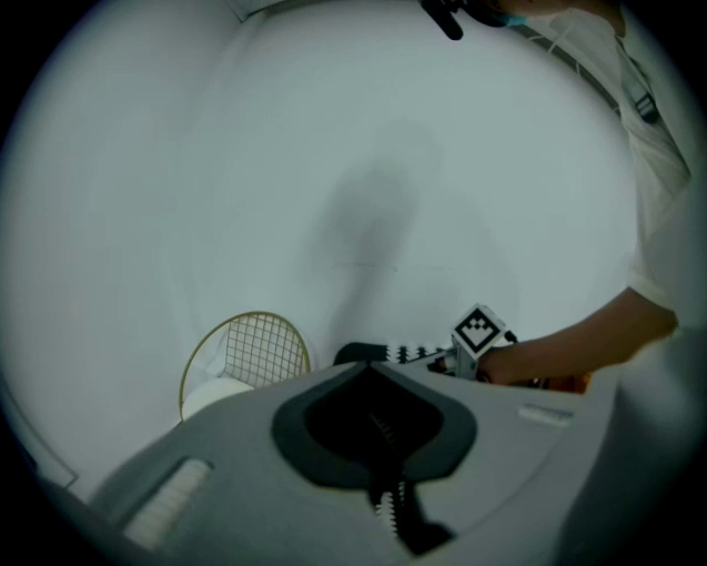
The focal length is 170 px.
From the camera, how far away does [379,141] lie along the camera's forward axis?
0.466 m

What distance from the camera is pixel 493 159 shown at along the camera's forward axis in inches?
16.52

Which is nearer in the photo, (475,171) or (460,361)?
(460,361)

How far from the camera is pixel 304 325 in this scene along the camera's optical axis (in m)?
0.605

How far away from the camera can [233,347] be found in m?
0.660

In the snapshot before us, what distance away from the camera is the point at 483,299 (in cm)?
51.9

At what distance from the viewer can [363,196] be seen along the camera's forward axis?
1.671ft

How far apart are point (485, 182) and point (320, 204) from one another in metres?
0.595

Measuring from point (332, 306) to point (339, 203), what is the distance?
35.3 cm

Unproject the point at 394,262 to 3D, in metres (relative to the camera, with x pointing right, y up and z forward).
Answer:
(0.135, 0.068, 0.538)

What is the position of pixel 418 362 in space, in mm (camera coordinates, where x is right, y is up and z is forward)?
(126, -155, 295)

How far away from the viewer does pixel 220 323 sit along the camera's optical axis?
63.2 cm

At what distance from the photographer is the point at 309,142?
0.484 metres

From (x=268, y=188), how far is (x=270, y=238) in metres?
0.185

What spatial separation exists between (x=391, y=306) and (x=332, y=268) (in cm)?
24.1

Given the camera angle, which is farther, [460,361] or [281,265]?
[281,265]

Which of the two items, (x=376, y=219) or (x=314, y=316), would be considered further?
(x=314, y=316)

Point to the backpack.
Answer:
(387, 505)
